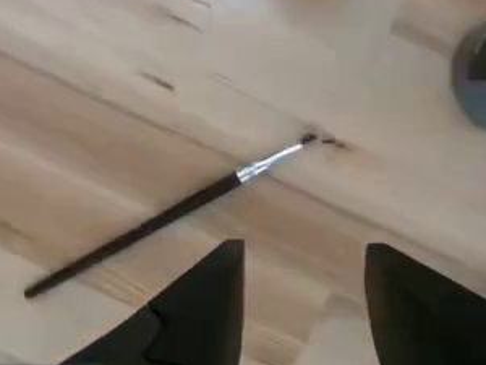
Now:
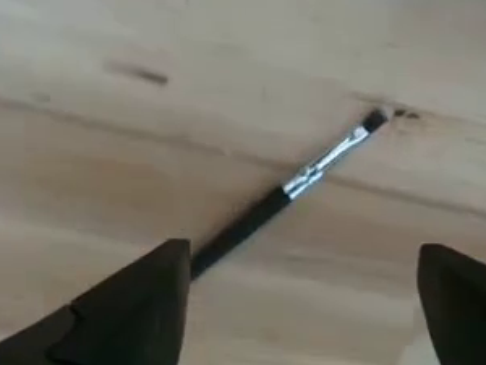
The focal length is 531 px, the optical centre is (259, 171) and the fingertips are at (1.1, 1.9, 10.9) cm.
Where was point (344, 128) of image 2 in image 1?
[286, 141]
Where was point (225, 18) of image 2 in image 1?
[220, 55]
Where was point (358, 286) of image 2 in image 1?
[281, 263]
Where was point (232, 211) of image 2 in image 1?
[197, 185]
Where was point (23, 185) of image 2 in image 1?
[64, 141]
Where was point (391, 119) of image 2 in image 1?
[321, 141]
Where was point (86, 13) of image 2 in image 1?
[132, 37]
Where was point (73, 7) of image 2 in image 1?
[125, 31]
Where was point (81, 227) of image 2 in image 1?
[92, 178]
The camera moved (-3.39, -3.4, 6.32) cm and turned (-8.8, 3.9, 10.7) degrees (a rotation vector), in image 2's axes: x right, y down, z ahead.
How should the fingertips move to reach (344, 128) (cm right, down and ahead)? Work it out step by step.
In image 1: (286, 141)
Lens distortion: small
Without the rotation = (286, 141) rotated by (8.8, -3.9, -10.7) degrees = (236, 57)
Disparity in x = 236 - 344 = -108 px
Pixels from centre = 236 - 259 = -23 px
Depth = (focal length * move right - pixels from centre * move ahead) / disparity = (531 * (-3.39) - (-23) * 6.32) / (-108) = (-1800.09 - (-145.36)) / (-108) = -1654.73 / (-108) = 15.3 cm
Right of the camera = (x - centre x) * depth / focal length = (344 - 259) * 15.3 / 531 = 2.4 cm
Down from the camera = (y - centre y) * depth / focal length = (128 - 171) * 15.3 / 531 = -1.2 cm
From the fingertips = (right, down, depth) - fingertips = (2.4, -1.2, 15.3) - (1.1, 1.9, 10.9) = (1.3, -3.1, 4.4) cm
Would closing now pinch that exact spot? no
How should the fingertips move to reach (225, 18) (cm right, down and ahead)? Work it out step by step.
In image 1: (220, 55)
Lens distortion: small
Without the rotation = (220, 55) rotated by (8.8, -3.9, -10.7) degrees = (151, -22)
Disparity in x = 151 - 225 = -74 px
Pixels from centre = 151 - 259 = -108 px
Depth = (focal length * move right - pixels from centre * move ahead) / disparity = (531 * (-3.39) - (-108) * 6.32) / (-74) = (-1800.09 - (-682.56)) / (-74) = -1117.53 / (-74) = 15.1 cm
Right of the camera = (x - centre x) * depth / focal length = (225 - 259) * 15.1 / 531 = -1.0 cm
Down from the camera = (y - centre y) * depth / focal length = (18 - 171) * 15.1 / 531 = -4.4 cm
From the fingertips = (right, down, depth) - fingertips = (-1.0, -4.4, 15.1) - (1.1, 1.9, 10.9) = (-2.1, -6.3, 4.2) cm
Would closing now pinch that exact spot? no
